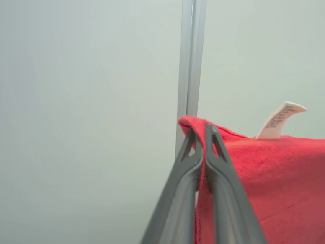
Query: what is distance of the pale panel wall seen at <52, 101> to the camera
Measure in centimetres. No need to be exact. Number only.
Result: 48
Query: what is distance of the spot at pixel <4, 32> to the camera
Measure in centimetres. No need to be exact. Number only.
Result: 42
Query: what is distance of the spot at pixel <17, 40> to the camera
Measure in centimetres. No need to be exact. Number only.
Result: 43
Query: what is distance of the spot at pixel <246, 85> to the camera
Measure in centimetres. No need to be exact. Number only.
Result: 66
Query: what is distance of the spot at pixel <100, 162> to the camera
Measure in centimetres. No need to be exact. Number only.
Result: 56
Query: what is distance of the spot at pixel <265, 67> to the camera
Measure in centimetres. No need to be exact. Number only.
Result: 66
